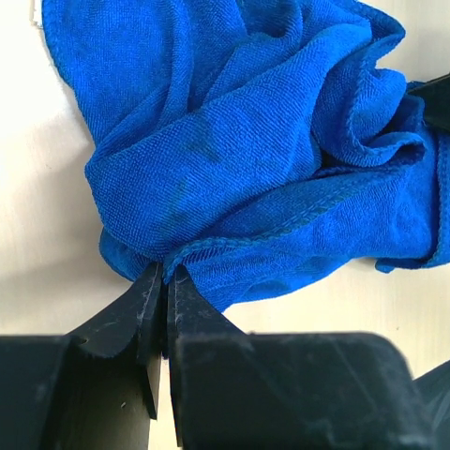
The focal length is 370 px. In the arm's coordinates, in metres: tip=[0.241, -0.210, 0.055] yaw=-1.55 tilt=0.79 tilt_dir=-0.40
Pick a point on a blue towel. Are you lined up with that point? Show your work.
Blue towel: at (261, 159)
Where the gripper would land if lowered vertically: (136, 246)
Error right in the image: about 0.034 m
Error up in the image: about 0.044 m
Image right, in the arm's axes = (cos(yaw), sin(yaw)) = (cos(-1.55), sin(-1.55)) = (0.021, -1.000)
Image up, in the arm's axes = (-sin(yaw), cos(yaw)) = (1.000, 0.021)
Move = error right * image right + error up * image up = 0.034 * (0.021, -1.000) + 0.044 * (1.000, 0.021) = (0.045, -0.033) m
Target = tip + move = (0.241, -0.210) + (0.045, -0.033) = (0.286, -0.243) m
Length of the move = sqrt(0.045^2 + (-0.033)^2) = 0.056 m
Lined up (within 0.02 m)? 0.056 >= 0.02, so no
